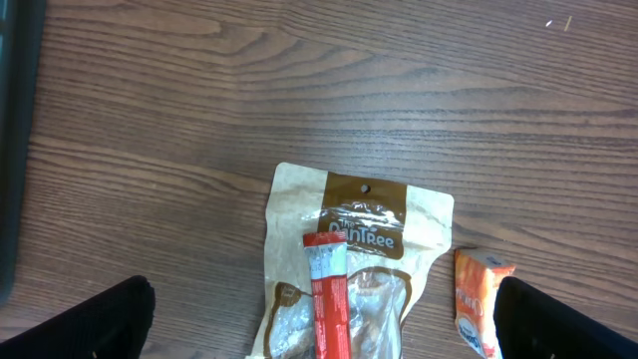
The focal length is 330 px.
the snack bag seen at column 391, row 215 left-right relation to gripper	right
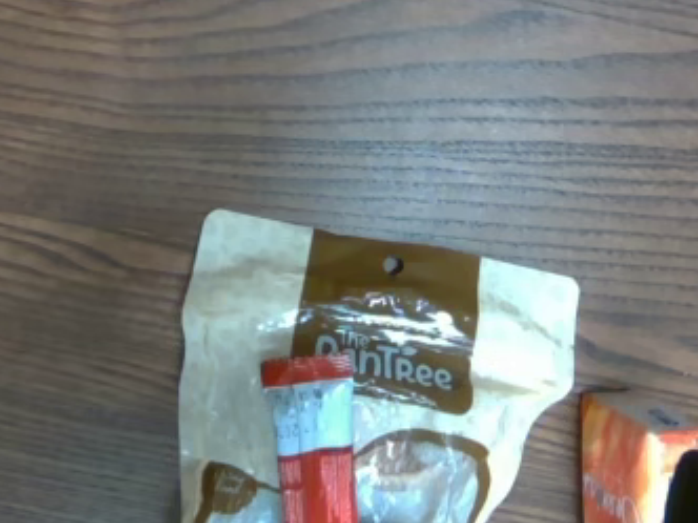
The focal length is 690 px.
the snack bag seen at column 450, row 322 left-right relation to gripper	right
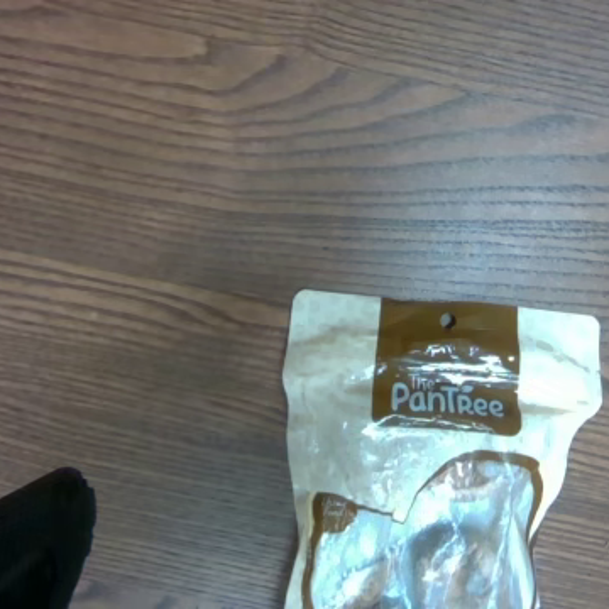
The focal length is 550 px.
the tan snack pouch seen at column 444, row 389 left-right relation to gripper	right
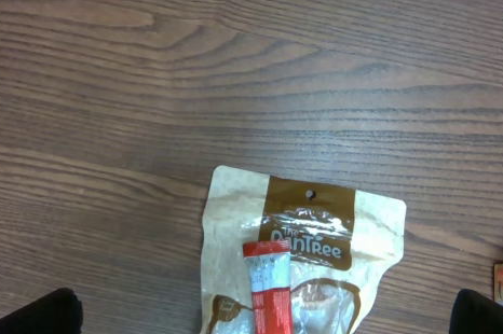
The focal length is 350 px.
the snack bag seen at column 338, row 222 left-right relation to gripper	right
